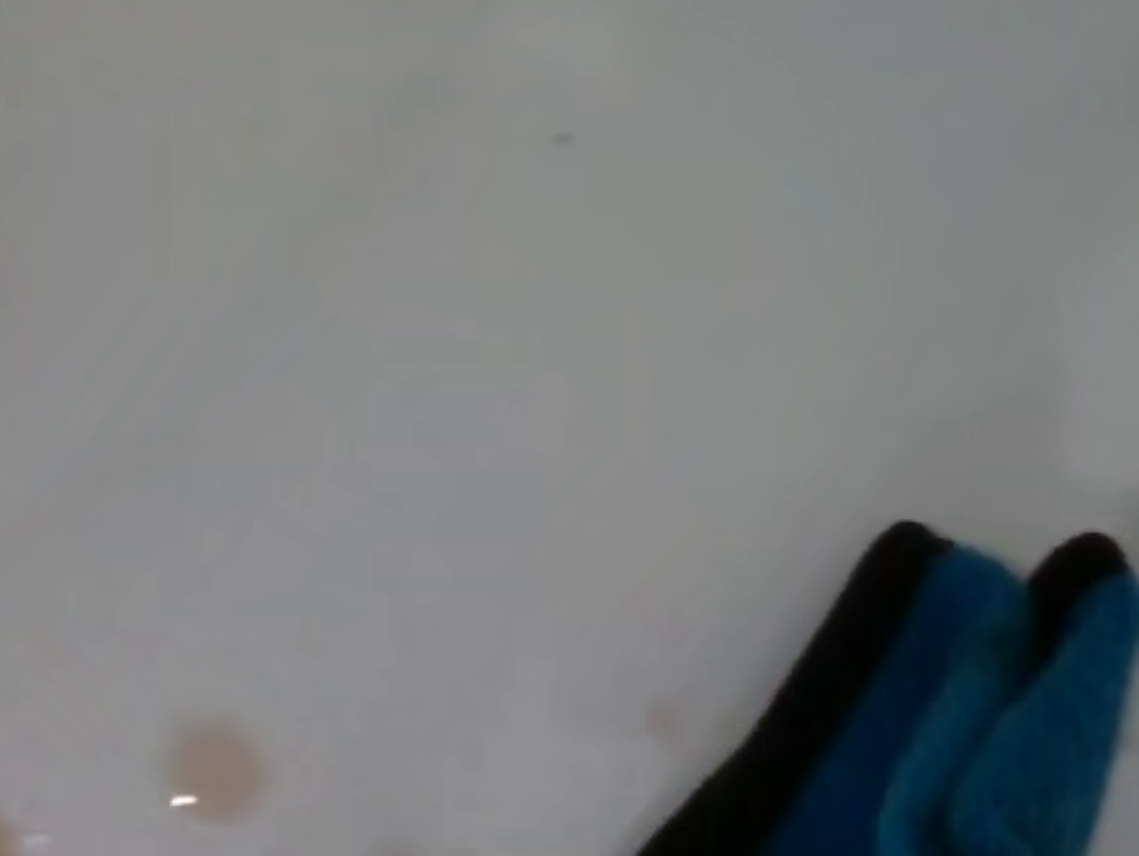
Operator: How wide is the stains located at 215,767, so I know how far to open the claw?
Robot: 1.4 centimetres
